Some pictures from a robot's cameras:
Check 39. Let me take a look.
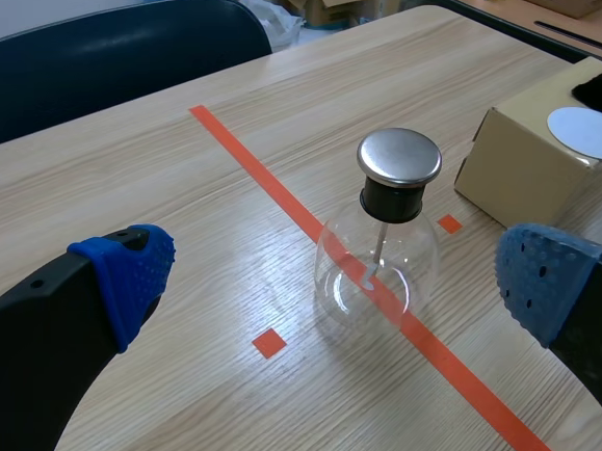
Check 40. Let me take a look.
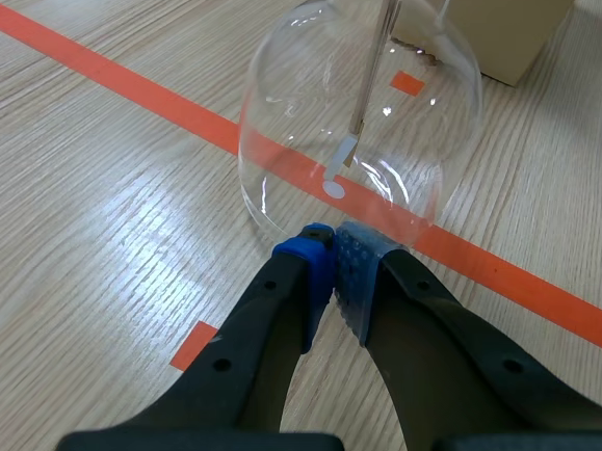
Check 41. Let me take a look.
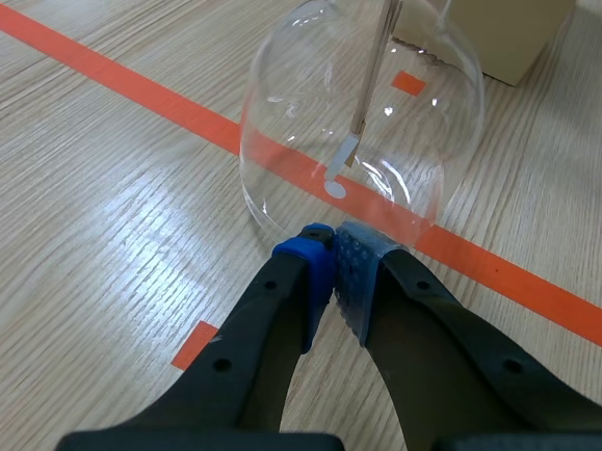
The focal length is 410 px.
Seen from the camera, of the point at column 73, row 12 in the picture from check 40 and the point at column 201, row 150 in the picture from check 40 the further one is the point at column 73, row 12 in the picture from check 40.
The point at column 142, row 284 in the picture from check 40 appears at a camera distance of 17.2 cm.
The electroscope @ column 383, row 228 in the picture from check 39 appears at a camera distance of 26.1 cm.
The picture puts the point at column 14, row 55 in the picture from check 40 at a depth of 24.0 cm.
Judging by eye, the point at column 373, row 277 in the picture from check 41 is 10.3 cm from the camera.
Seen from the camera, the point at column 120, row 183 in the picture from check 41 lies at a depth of 19.9 cm.
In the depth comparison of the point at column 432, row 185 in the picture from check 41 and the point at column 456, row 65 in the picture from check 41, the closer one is the point at column 432, row 185 in the picture from check 41.
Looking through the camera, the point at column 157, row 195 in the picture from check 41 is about 19.7 cm away.
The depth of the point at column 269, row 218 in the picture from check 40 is 19.5 cm.
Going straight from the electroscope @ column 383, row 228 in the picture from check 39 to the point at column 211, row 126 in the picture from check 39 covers 31.7 cm.
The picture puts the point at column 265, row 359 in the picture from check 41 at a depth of 7.1 cm.
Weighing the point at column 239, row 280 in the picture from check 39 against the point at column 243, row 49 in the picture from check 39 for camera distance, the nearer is the point at column 239, row 280 in the picture from check 39.
